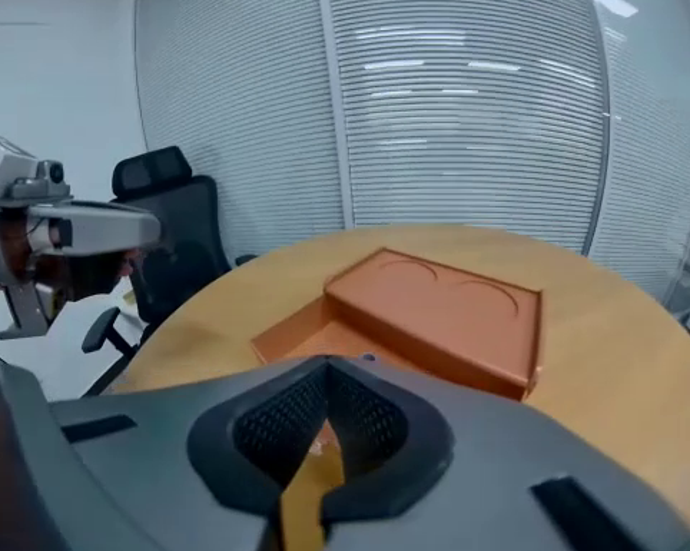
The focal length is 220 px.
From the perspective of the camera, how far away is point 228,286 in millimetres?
429

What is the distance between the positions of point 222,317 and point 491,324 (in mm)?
385

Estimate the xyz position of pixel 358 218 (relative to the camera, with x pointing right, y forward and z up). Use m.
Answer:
(0.055, 0.841, 0.228)

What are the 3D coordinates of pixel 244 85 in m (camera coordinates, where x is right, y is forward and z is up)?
(-0.408, 0.634, 0.771)

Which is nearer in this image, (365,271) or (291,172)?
(365,271)

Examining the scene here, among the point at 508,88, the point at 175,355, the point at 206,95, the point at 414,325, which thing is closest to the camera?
the point at 414,325

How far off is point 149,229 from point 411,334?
0.788ft

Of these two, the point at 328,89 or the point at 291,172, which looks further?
the point at 291,172

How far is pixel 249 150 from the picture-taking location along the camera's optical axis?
0.788 metres

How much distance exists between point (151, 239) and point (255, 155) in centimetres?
86.3

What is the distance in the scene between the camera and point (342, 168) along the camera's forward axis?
0.736 meters

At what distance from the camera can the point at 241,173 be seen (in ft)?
2.795

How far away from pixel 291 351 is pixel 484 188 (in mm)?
825

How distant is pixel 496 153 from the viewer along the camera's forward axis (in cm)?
61.0

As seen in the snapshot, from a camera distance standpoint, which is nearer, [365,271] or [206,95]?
[365,271]

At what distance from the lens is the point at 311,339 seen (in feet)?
0.914

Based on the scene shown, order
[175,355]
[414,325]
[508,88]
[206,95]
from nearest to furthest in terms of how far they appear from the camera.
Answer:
1. [414,325]
2. [175,355]
3. [508,88]
4. [206,95]

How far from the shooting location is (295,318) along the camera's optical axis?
0.831ft

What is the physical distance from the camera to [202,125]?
2.447 ft

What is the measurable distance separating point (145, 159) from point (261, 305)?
92.5 cm

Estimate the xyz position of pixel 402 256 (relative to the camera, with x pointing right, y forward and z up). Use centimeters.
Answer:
(9.0, 33.0, 2.8)

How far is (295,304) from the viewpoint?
0.366 meters

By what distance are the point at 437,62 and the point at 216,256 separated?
1.157m
